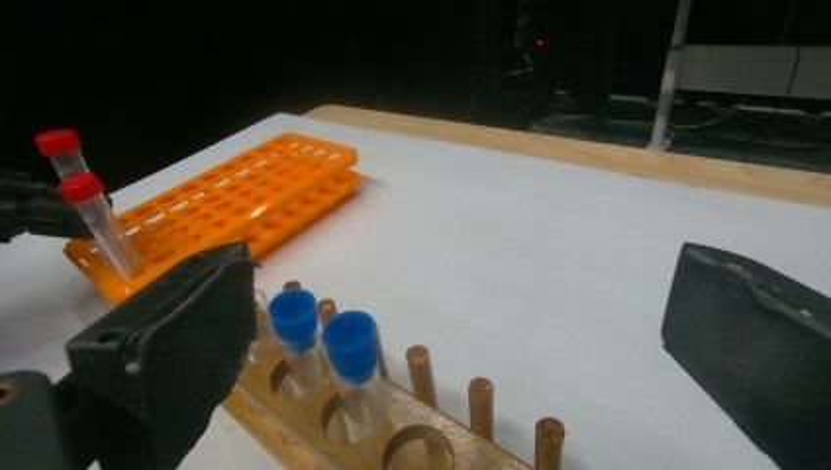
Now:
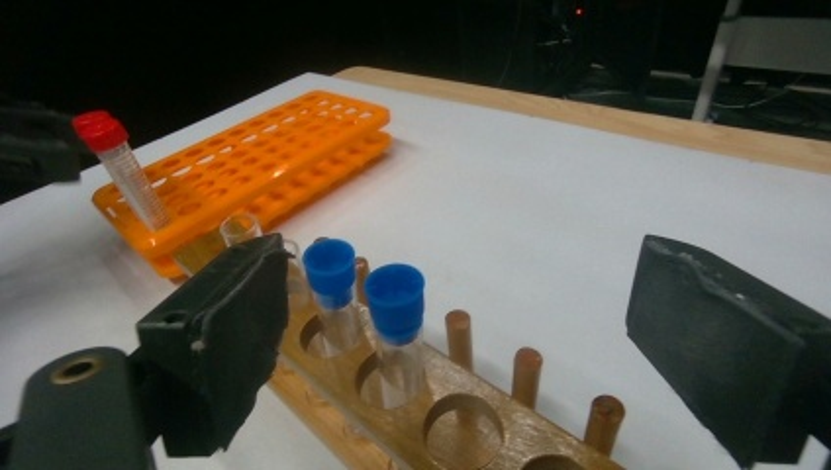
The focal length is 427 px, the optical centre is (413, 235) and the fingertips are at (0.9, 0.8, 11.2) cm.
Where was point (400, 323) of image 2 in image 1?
[356, 365]
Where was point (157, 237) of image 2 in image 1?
[131, 286]
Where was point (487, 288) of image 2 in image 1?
[453, 319]
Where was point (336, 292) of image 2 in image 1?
[300, 338]
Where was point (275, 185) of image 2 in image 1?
[248, 227]
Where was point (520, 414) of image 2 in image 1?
[470, 440]
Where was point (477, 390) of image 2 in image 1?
[432, 420]
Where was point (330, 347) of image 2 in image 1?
[298, 388]
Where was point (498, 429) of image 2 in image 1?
[452, 456]
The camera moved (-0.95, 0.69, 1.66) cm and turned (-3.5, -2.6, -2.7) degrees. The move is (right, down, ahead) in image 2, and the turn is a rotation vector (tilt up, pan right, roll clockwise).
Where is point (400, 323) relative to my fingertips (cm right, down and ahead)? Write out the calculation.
Same point in image 1: (356, 365)
Lens distortion: small
With the camera's turn undone = (356, 365) rotated by (3.5, 2.6, 2.7) degrees = (371, 334)
Disparity in x = 371 - 400 = -29 px
Pixels from centre = 371 - 413 = -42 px
Depth = (focal length * move right - pixels from centre * move ahead) / disparity = (427 * (-0.95) - (-42) * 1.66) / (-29) = (-405.65 - (-69.72)) / (-29) = -335.93 / (-29) = 11.6 cm
Right of the camera = (x - centre x) * depth / focal length = (400 - 413) * 11.6 / 427 = -0.4 cm
Down from the camera = (y - centre y) * depth / focal length = (323 - 235) * 11.6 / 427 = 2.4 cm
From the fingertips = (right, down, depth) - fingertips = (-0.4, 2.4, 11.6) - (0.9, 0.8, 11.2) = (-1.3, 1.6, 0.4) cm
Between the fingers? maybe
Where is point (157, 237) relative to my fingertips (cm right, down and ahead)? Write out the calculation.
Same point in image 1: (131, 286)
Lens distortion: small
With the camera's turn undone = (131, 286) rotated by (3.5, 2.6, 2.7) degrees = (158, 246)
Disparity in y = 246 - 237 = 9 px, too small to triangulate
Depth by eye ≈ 28.8 cm
Right of the camera = (x - centre x) * depth / focal length = (157 - 413) * 28.8 / 427 = -17.3 cm
Down from the camera = (y - centre y) * depth / focal length = (237 - 235) * 28.8 / 427 = 0.1 cm
From the fingertips = (right, down, depth) - fingertips = (-17.3, 0.1, 28.8) - (0.9, 0.8, 11.2) = (-18.2, -0.7, 17.6) cm
Between the fingers? no
